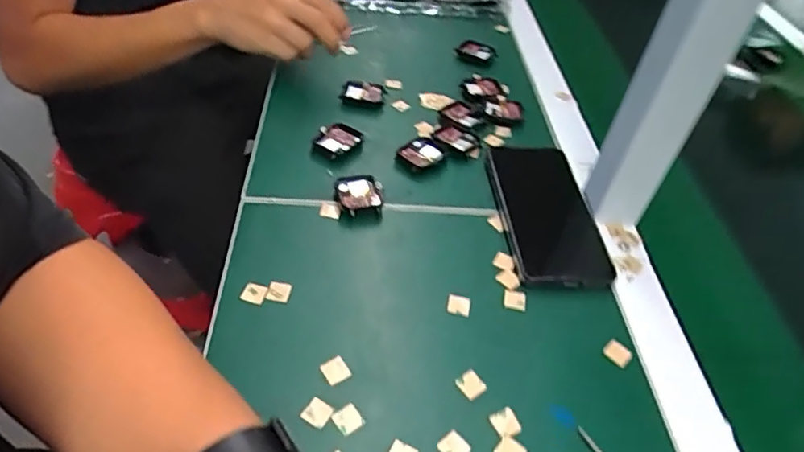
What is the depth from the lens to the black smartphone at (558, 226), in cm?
48.6
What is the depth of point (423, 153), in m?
0.525
